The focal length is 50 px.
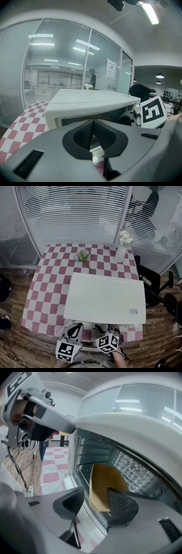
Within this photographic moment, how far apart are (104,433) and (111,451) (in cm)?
27.1

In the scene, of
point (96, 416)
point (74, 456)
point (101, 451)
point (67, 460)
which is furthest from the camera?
point (67, 460)

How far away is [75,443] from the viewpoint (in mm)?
183

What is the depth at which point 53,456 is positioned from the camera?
387 millimetres

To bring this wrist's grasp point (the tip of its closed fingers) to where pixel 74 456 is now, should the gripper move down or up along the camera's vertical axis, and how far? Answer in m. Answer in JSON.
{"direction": "up", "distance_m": 0.076}

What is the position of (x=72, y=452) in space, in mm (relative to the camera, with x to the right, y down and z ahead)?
(-72, -41, 202)

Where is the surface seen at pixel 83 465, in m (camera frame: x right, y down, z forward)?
(-0.037, 0.011, 0.262)

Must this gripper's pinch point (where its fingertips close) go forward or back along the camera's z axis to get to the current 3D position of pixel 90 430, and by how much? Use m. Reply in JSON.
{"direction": "back", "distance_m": 0.022}

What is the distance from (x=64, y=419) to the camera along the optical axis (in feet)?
0.22

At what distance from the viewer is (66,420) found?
0.07 metres

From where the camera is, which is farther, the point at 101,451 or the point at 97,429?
the point at 101,451

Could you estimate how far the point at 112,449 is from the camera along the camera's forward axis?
30.4cm

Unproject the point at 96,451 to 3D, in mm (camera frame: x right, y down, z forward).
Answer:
(26, -56, 254)

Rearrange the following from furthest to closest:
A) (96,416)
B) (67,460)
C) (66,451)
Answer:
1. (66,451)
2. (67,460)
3. (96,416)

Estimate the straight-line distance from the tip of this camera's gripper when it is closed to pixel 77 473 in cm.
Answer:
18.1

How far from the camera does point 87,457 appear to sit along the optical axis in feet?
0.82

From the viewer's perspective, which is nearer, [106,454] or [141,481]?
[141,481]

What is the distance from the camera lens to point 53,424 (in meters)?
0.07

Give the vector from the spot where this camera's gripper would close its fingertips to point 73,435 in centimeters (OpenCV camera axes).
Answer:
(-6.7, -14.5, 6.0)

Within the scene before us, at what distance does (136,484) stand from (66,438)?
300.1 centimetres

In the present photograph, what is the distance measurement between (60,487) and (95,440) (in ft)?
0.84

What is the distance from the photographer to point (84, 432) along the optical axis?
17.0cm

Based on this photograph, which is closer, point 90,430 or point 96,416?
point 96,416

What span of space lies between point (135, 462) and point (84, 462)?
251mm

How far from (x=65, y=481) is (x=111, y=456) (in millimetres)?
296

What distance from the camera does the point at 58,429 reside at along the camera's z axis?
0.08 meters

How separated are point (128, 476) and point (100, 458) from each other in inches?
7.25
